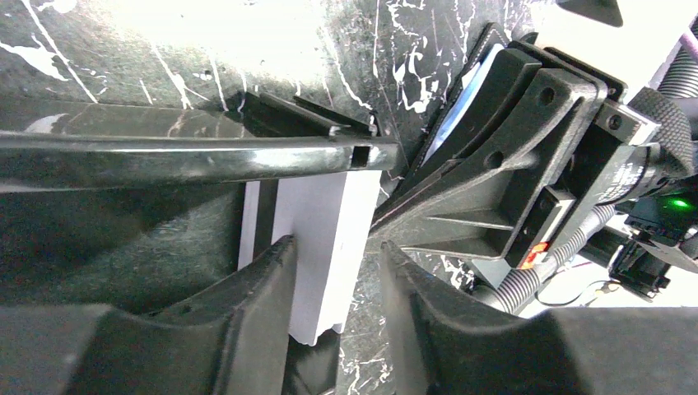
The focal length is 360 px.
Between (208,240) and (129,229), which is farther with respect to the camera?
(208,240)

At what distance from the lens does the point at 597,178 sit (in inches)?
6.12

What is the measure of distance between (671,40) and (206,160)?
16.7cm

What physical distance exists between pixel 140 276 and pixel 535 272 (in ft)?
1.304

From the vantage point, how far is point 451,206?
18.4 centimetres

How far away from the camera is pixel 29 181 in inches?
2.49

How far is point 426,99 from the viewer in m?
0.228

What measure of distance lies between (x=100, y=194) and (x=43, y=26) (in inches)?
2.33

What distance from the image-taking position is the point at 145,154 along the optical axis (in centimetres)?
7.2

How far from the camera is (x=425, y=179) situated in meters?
0.183

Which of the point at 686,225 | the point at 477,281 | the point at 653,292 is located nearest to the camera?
the point at 686,225

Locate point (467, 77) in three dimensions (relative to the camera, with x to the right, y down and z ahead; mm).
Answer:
(84, -82, 237)

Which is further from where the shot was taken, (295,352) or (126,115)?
(295,352)

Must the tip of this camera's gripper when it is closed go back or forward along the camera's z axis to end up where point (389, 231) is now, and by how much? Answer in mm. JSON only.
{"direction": "forward", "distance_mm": 38}

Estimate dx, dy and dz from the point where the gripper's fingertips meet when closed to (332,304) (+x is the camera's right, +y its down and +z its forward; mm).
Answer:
(-2, 27, 5)

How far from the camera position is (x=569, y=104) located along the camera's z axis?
13.9 cm

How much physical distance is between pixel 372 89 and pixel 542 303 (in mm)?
496

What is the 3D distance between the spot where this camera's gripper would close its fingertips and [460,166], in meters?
0.073

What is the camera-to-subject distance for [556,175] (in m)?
0.164

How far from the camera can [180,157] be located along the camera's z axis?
0.250 feet

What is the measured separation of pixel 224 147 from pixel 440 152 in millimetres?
131

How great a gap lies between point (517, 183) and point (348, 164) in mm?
114

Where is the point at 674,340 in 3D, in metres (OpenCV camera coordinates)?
(0.030, 0.013, 0.032)

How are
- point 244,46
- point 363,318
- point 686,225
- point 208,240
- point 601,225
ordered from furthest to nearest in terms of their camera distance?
point 601,225 → point 363,318 → point 686,225 → point 208,240 → point 244,46

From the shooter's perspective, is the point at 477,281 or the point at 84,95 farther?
the point at 477,281

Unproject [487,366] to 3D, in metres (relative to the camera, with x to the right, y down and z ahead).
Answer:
(0.018, 0.021, 0.045)

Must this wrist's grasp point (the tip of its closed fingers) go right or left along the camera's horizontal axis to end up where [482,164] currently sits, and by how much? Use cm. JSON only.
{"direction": "right", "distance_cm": 6.8}
